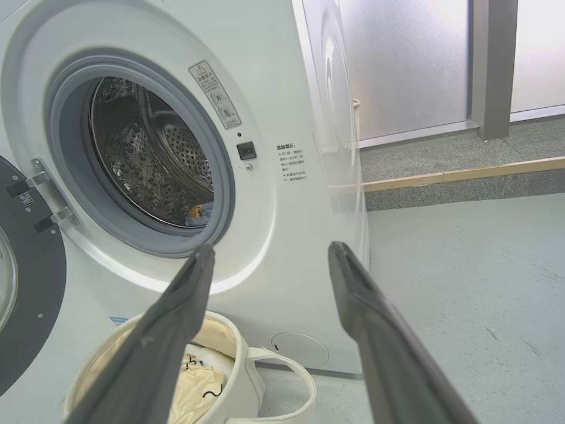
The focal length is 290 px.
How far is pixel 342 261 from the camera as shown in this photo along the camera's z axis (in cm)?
9.3

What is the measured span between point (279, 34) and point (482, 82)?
106.8 cm

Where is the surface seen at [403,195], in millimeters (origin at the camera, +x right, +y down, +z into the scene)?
(412, -58, 1013)

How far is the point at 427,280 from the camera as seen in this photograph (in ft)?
2.401

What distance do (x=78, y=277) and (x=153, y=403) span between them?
2.353 feet

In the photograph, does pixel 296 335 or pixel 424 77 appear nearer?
pixel 296 335

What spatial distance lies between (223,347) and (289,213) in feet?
1.037

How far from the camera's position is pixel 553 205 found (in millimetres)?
850

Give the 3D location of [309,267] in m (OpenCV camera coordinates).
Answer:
(0.038, 0.080, 0.424)

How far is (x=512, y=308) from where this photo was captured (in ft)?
1.993

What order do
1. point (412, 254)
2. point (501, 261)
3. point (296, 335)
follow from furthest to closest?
1. point (412, 254)
2. point (501, 261)
3. point (296, 335)

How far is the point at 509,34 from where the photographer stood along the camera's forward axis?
0.933 m

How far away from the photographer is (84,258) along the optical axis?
57.6 cm

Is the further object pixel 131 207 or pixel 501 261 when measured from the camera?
pixel 501 261

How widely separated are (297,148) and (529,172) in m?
0.912

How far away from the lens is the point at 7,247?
426mm

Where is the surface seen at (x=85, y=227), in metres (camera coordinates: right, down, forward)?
(-0.383, 0.030, 0.545)

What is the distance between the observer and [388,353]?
66 millimetres

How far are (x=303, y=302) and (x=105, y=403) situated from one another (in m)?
0.431

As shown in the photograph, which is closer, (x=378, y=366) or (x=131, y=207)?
(x=378, y=366)

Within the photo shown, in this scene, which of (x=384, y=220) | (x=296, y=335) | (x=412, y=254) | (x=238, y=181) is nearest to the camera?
(x=238, y=181)

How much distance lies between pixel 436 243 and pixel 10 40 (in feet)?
3.244

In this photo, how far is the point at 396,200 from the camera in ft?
3.377
